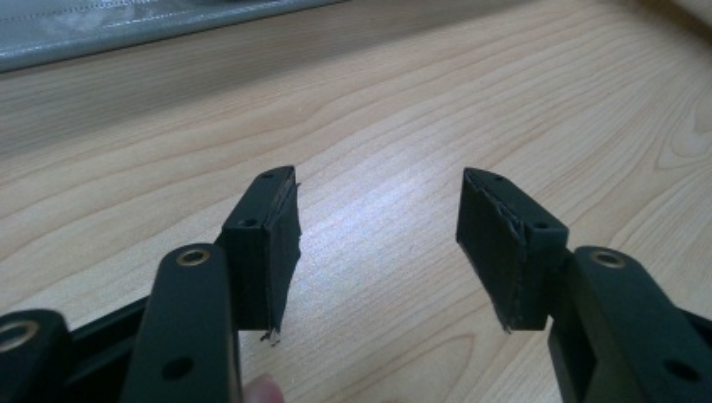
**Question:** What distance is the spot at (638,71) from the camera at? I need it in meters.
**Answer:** 0.286 m.

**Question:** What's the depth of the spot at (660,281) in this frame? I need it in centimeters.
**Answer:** 18.1 cm.

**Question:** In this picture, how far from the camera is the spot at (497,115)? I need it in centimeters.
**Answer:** 21.7 cm.

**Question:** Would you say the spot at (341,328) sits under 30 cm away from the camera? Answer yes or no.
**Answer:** Yes.

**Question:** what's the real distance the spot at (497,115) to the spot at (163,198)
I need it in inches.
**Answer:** 7.3 in.

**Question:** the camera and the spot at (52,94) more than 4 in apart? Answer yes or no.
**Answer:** Yes.

